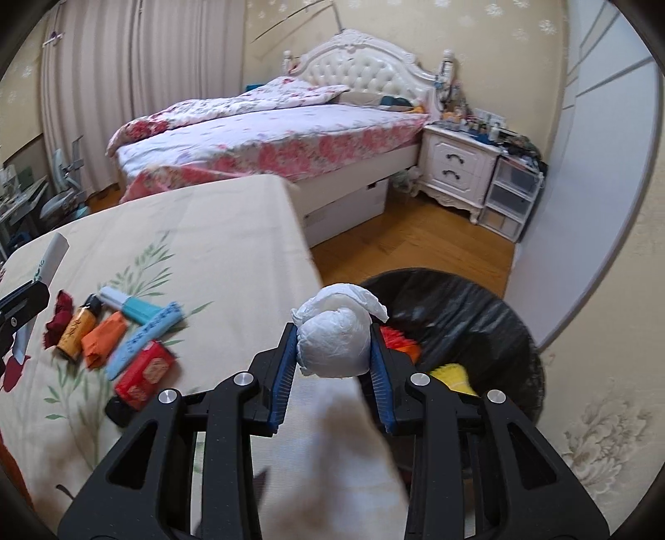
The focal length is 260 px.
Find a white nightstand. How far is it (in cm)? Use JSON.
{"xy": [456, 165], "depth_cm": 146.1}
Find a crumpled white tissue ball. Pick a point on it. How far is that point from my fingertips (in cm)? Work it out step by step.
Where the fingertips would meet: at (335, 338), depth ≈ 12.9 cm
Crumpled white tissue ball: at (335, 345), depth ≈ 9.7 cm
Forward = object depth − fingertip depth = 9.7 − 12.9 = -3.2 cm
Right of the fingertips ≈ 0.0 cm
Down from the fingertips ≈ -0.6 cm
Straight-line distance = √(forward² + right² + down²) = √((-3.2)² + 0.0² + (-0.6)²) = 3.3 cm
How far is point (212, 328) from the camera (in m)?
0.178
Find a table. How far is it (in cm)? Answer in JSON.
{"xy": [208, 249], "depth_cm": 25.0}
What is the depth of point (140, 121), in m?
0.873
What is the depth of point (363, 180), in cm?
126.1
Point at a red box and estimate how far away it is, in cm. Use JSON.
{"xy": [145, 369], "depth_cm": 12.3}
